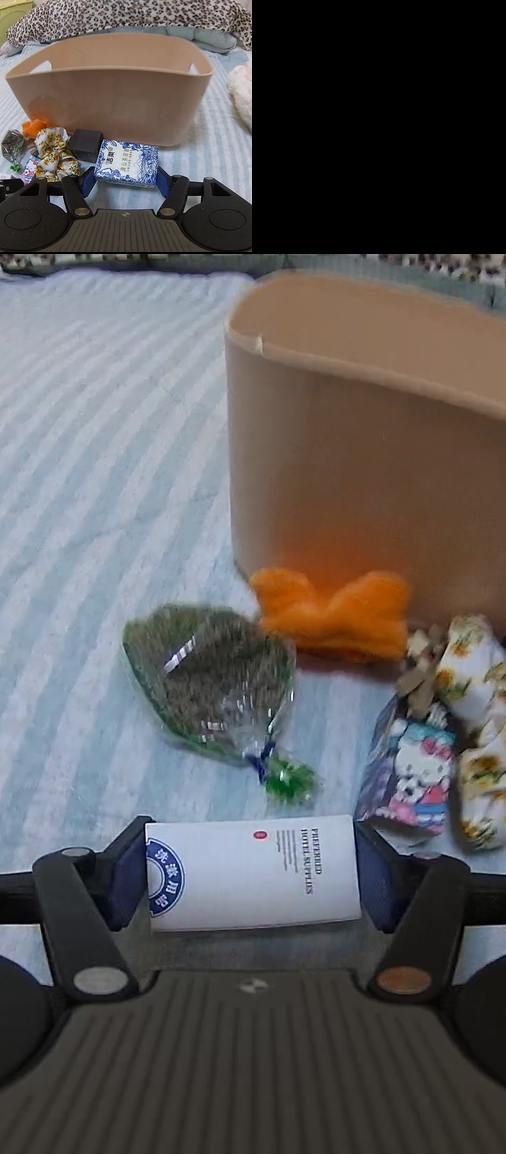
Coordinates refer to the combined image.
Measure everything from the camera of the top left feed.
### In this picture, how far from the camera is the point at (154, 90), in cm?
12.7 cm

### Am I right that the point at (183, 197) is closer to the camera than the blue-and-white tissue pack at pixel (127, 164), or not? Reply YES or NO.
YES

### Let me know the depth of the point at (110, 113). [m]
0.160 m

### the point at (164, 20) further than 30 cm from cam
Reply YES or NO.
YES

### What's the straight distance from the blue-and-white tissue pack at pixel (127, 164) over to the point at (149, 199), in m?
0.063 m

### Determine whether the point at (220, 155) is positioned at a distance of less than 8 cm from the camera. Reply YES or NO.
NO

